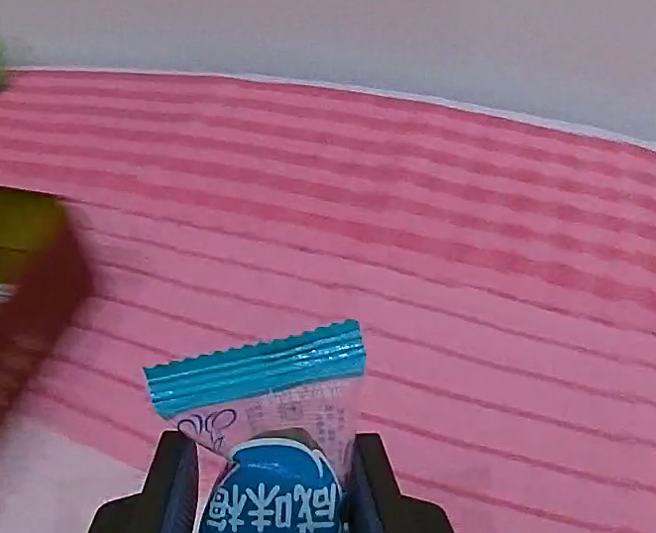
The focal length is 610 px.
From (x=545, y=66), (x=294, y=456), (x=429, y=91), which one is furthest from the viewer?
(x=429, y=91)

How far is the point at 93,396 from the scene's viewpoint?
24.5cm

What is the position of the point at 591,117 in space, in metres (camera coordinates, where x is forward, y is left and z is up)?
(0.376, -0.178, 0.101)

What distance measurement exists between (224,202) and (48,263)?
11.4cm

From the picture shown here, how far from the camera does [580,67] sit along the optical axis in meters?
0.358

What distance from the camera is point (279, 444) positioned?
0.101 metres

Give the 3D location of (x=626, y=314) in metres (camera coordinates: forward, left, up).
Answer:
(0.263, -0.142, -0.021)

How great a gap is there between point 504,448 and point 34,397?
0.658ft

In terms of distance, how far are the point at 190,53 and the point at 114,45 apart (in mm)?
77

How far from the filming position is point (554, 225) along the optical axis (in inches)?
12.23

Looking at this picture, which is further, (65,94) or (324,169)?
(65,94)

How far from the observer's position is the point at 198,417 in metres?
0.107

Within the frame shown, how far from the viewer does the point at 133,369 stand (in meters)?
0.255

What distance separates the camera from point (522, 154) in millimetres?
360

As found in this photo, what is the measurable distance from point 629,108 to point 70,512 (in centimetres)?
39.1

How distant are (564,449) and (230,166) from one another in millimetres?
246

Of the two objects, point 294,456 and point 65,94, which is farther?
point 65,94

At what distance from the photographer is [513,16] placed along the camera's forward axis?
35.4 centimetres

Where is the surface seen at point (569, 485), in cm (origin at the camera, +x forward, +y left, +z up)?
(20.6, -9.2, -8.0)

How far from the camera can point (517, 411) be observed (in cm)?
23.2

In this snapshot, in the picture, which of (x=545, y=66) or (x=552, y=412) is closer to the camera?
(x=552, y=412)

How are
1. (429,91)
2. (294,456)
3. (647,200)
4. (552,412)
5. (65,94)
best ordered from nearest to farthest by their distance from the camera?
1. (294,456)
2. (552,412)
3. (647,200)
4. (429,91)
5. (65,94)

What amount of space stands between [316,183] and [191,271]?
0.300 feet
